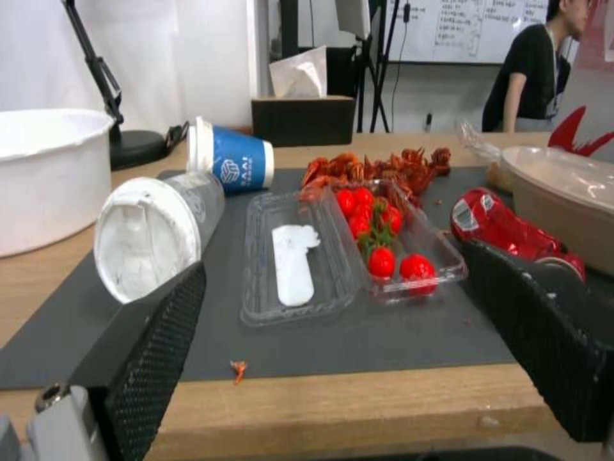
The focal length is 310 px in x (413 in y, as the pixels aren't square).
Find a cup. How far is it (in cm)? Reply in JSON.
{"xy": [156, 225], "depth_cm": 25.4}
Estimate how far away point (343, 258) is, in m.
0.31
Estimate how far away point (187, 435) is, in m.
0.20
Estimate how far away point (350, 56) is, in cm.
237.5
